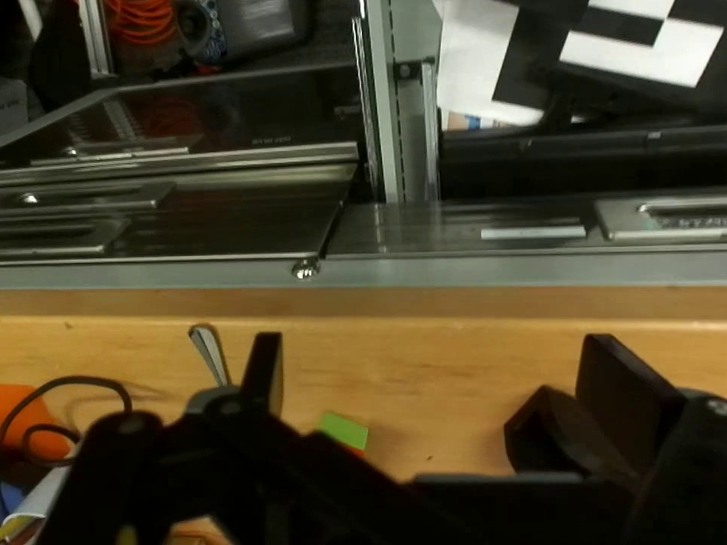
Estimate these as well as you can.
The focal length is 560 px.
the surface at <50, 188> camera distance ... 0.59 m
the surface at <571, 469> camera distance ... 0.30 m
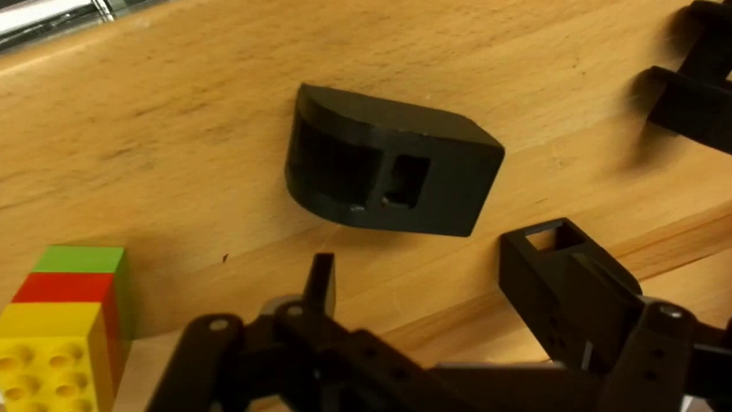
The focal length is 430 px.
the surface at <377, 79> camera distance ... 0.19 m
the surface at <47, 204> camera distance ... 0.19 m
